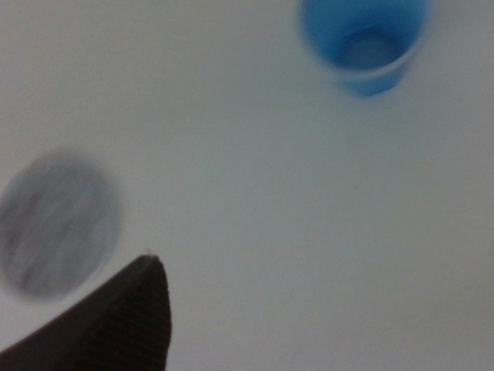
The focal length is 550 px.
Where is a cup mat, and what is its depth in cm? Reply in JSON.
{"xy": [51, 223], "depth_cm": 37.6}
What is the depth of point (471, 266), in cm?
32.0
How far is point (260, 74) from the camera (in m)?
0.370
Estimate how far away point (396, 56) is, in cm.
35.4
